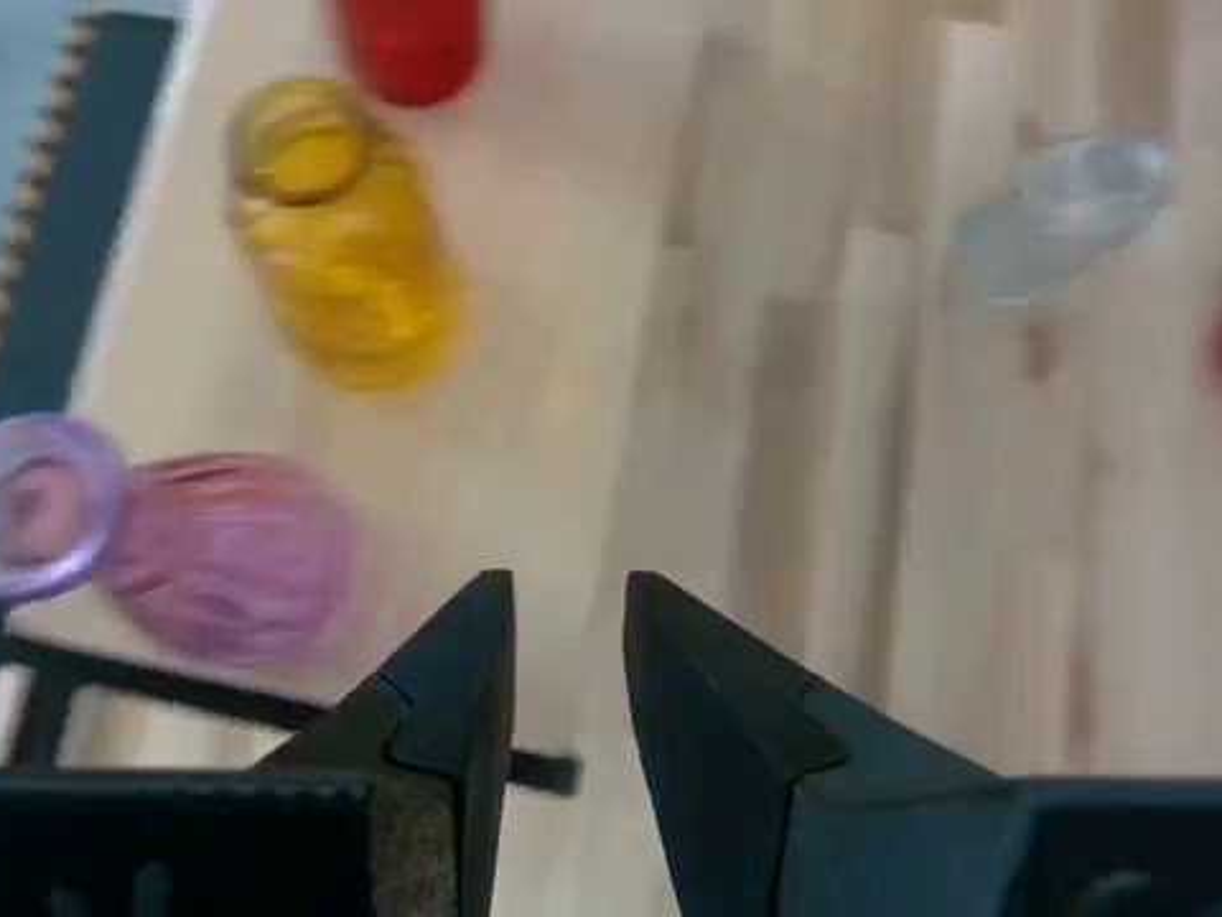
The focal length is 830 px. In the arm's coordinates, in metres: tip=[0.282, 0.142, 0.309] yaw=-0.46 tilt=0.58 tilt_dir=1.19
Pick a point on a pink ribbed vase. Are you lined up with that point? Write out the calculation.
Pink ribbed vase: pixel (212, 538)
Spot straight below the gripper: (564, 642)
Offset right in the image ≈ -0.102 m
Offset up in the image ≈ 0.028 m
Image right, in the arm's axes = (cos(yaw), sin(yaw)) = (cos(-0.46), sin(-0.46)) = (0.896, -0.444)
Image up, in the arm's axes = (-sin(yaw), cos(yaw)) = (0.444, 0.896)
Move = offset right × image right + offset up × image up = -0.102 × (0.896, -0.444) + 0.028 × (0.444, 0.896) = (-0.079, 0.070) m
New position = tip + move = (0.282, 0.142) + (-0.079, 0.070) = (0.203, 0.212) m
Distance to move = √((-0.079)² + 0.070²) = 0.106 m
Lined up (within 0.02 m)? 0.106 ≥ 0.02, so no
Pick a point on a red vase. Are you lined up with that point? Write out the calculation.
Red vase: pixel (434, 39)
Spot straight below the gripper: (564, 642)
Offset right in the image ≈ -0.043 m
Offset up in the image ≈ 0.206 m
Image right, in the arm's axes = (cos(yaw), sin(yaw)) = (cos(-0.46), sin(-0.46)) = (0.896, -0.444)
Image up, in the arm's axes = (-sin(yaw), cos(yaw)) = (0.444, 0.896)
Move = offset right × image right + offset up × image up = -0.043 × (0.896, -0.444) + 0.206 × (0.444, 0.896) = (0.053, 0.204) m
New position = tip + move = (0.282, 0.142) + (0.053, 0.204) = (0.335, 0.346) m
Distance to move = √(0.053² + 0.204²) = 0.211 m
Lined up (within 0.02 m)? 0.211 ≥ 0.02, so no
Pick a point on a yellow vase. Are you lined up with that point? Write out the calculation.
Yellow vase: pixel (332, 220)
Spot straight below the gripper: (564, 642)
Offset right in the image ≈ -0.059 m
Offset up in the image ≈ 0.103 m
Image right, in the arm's axes = (cos(yaw), sin(yaw)) = (cos(-0.46), sin(-0.46)) = (0.896, -0.444)
Image up, in the arm's axes = (-sin(yaw), cos(yaw)) = (0.444, 0.896)
Move = offset right × image right + offset up × image up = -0.059 × (0.896, -0.444) + 0.103 × (0.444, 0.896) = (-0.007, 0.118) m
New position = tip + move = (0.282, 0.142) + (-0.007, 0.118) = (0.275, 0.260) m
Distance to move = √((-0.007)² + 0.118²) = 0.118 m
Lined up (within 0.02 m)? 0.118 ≥ 0.02, so no
